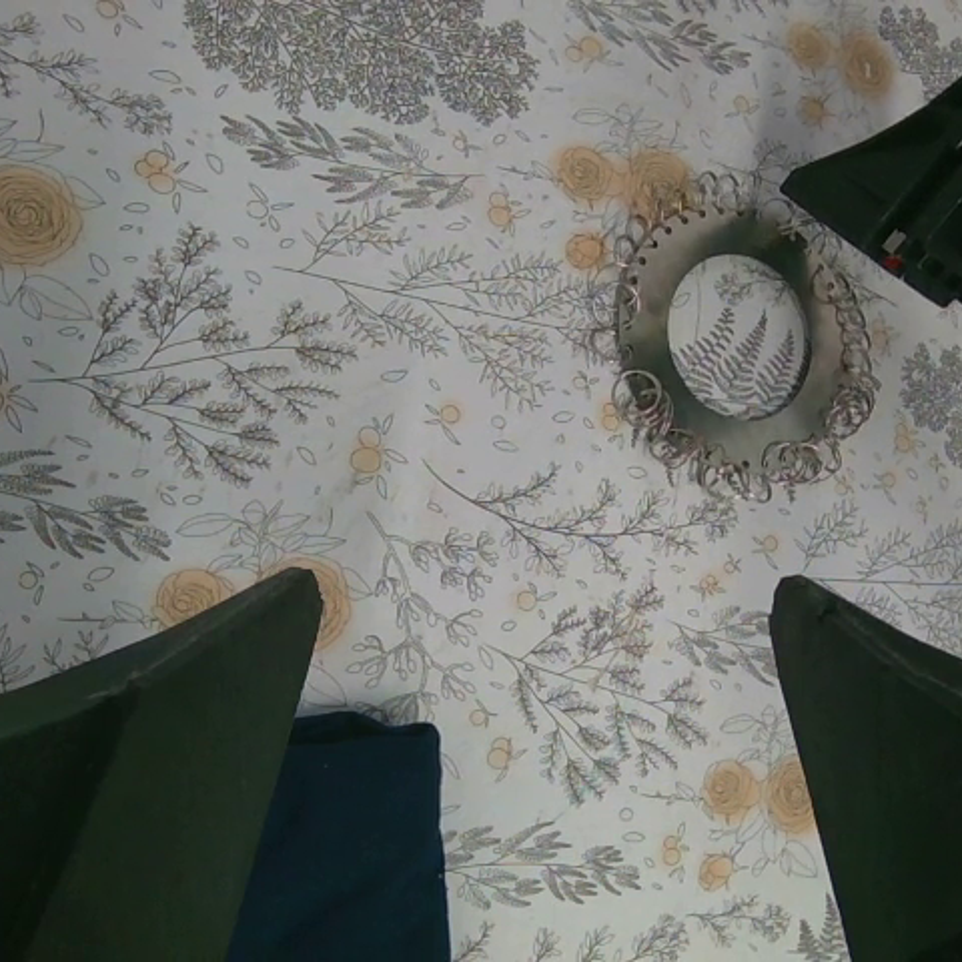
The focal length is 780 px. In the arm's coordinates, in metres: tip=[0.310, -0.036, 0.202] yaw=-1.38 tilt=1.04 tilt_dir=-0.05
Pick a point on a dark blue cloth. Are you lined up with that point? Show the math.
Dark blue cloth: pixel (345, 882)
Where the gripper would land if lowered straight down: (369, 587)
Offset right in the picture ≈ -0.011 m
Offset up in the picture ≈ -0.108 m
Picture right, in the arm's axes = (cos(yaw), sin(yaw)) = (cos(-1.38), sin(-1.38)) = (0.190, -0.982)
Picture up, in the arm's axes = (-sin(yaw), cos(yaw)) = (0.982, 0.190)
Move = offset right * picture right + offset up * picture up = -0.011 * (0.190, -0.982) + (-0.108) * (0.982, 0.190) = (-0.108, -0.010) m
New position = tip + move = (0.310, -0.036) + (-0.108, -0.010) = (0.202, -0.046) m
Distance to move = sqrt((-0.108)^2 + (-0.010)^2) = 0.108 m
Lined up (within 0.02 m)? 0.108 >= 0.02, so no
